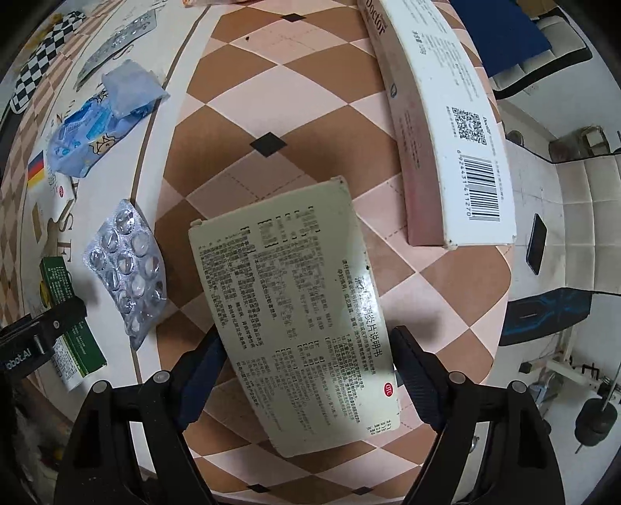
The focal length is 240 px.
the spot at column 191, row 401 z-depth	6.7 cm
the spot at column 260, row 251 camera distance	10.3 cm
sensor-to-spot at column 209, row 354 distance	9.3 cm
